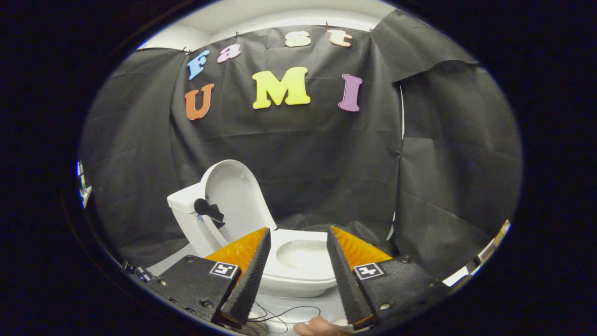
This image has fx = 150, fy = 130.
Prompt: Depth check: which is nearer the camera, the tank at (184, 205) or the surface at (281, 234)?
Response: Should be the tank at (184, 205).

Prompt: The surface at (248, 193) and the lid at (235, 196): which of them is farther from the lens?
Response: The surface at (248, 193), by depth.

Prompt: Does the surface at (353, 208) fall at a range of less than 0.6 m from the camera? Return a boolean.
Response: false

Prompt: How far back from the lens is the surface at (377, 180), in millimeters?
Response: 990 mm.

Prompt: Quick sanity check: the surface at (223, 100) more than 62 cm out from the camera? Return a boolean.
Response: true

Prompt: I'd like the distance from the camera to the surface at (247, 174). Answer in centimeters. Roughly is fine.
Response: 64 cm from the camera.

